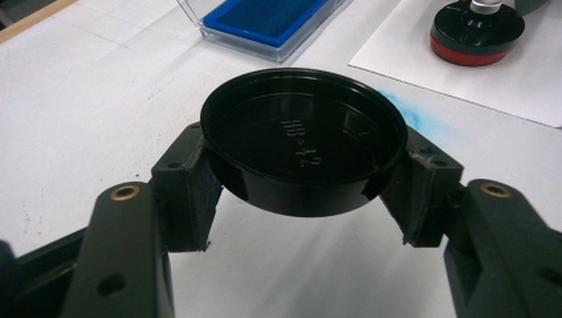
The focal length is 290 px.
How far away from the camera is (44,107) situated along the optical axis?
0.766 feet

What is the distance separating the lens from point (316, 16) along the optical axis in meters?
0.234

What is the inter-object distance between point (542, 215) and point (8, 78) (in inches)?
16.21

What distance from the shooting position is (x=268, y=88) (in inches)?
3.65

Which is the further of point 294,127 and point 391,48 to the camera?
point 391,48

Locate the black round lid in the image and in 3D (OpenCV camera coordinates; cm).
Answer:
(304, 139), at (0.7, -0.6, 8.6)

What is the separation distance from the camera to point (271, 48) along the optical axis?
0.707 ft

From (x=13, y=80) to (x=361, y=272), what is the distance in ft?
1.112

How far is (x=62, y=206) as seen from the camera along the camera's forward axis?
17.3 cm

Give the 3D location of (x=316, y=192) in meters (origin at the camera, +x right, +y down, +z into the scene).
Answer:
(0.007, 0.007, 0.062)

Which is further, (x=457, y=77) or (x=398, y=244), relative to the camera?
(x=457, y=77)

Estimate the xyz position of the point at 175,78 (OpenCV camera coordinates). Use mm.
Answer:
(-85, -65, 230)

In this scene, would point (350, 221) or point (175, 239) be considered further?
point (350, 221)

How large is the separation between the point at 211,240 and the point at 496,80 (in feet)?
0.648

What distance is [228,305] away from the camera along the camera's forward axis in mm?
128

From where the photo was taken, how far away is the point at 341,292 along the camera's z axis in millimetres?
125

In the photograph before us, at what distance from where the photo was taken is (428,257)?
128 mm

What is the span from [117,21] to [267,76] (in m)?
0.298
